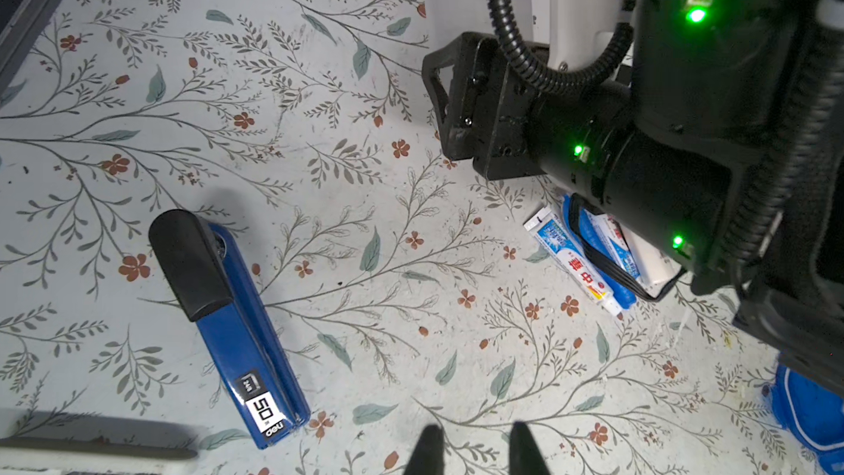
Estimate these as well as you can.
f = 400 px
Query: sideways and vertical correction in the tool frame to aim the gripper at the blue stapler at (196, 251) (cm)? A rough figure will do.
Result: Left 16 cm and down 4 cm.
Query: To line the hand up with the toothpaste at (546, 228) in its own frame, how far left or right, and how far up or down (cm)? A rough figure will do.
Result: Right 7 cm and down 8 cm.
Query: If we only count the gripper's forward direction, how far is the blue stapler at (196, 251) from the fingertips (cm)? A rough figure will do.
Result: 14 cm.
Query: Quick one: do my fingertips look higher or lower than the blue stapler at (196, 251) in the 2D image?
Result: Lower.
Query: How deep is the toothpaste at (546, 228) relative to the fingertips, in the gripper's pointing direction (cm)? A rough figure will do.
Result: 25 cm.
